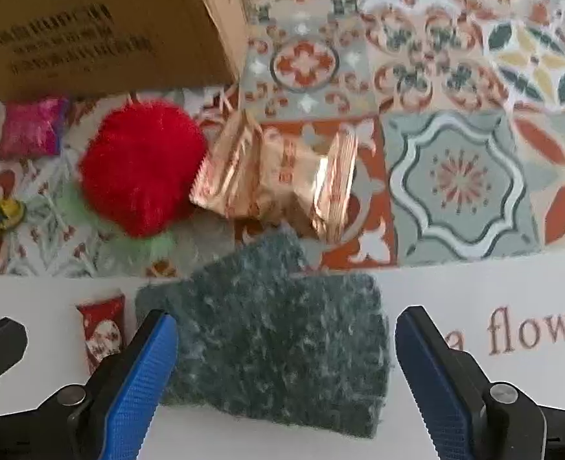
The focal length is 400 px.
Of point [246, 414] and point [17, 248], the camera is closer to point [246, 414].
Point [419, 187] has a depth from the camera of 22.8 centimeters.
From the lens, point [289, 165] is about 20.9 centimeters away.
Point [118, 340] has a depth from the camera of 21.1 centimeters.
The estimated depth of point [198, 6] from the camera is 19.2 centimeters.
Point [293, 236] appears at a camera distance of 20.1 centimeters.
The segment joining point [118, 340] and point [246, 414] has a length of 8.7 centimeters.
